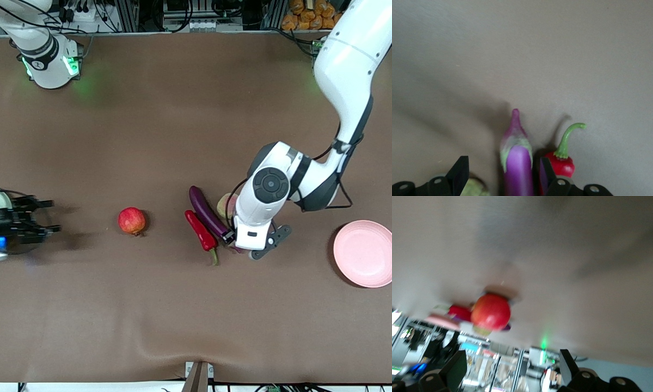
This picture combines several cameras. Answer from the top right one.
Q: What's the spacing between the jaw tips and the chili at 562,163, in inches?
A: 2.9 inches
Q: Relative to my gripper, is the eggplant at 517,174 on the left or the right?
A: right
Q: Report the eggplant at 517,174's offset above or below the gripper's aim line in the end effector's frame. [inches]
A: 0.4 inches down
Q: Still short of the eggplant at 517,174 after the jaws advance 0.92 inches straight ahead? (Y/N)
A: N
